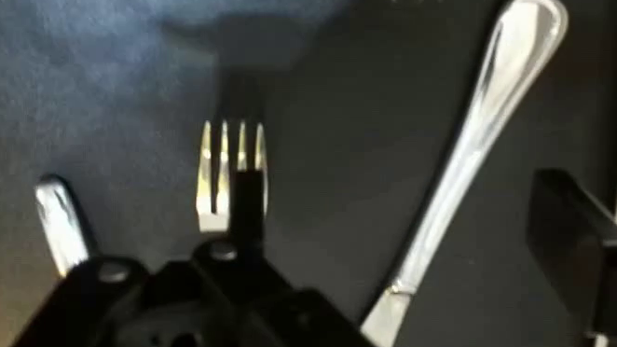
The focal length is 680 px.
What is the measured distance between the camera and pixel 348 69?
0.763 ft

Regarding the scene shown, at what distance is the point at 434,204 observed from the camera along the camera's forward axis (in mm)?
254

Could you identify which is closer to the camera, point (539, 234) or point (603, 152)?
point (539, 234)

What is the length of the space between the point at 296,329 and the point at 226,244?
0.109ft

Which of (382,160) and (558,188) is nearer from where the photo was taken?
(558,188)

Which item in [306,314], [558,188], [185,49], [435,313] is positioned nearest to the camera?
[306,314]

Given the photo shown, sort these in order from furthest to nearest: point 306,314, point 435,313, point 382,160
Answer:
point 435,313
point 382,160
point 306,314

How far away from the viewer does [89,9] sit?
218mm

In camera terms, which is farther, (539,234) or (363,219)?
(363,219)

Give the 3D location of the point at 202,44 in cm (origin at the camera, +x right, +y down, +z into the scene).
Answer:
(-3.5, -4.3, 22.5)

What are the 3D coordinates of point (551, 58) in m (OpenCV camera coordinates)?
(0.082, -0.039, 0.235)

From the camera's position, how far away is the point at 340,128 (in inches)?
9.48

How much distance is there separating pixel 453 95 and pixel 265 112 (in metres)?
0.07

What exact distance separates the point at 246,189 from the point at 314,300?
5.2cm

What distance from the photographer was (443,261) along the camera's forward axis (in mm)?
266

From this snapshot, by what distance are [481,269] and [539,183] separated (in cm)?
11.0

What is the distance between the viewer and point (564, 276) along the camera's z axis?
152 millimetres

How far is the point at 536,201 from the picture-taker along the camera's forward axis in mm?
167

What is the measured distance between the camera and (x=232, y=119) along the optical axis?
237mm

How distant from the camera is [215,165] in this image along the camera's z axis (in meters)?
0.24

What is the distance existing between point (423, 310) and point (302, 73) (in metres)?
0.11

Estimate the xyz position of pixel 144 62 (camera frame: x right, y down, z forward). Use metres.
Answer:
(-0.055, -0.037, 0.227)
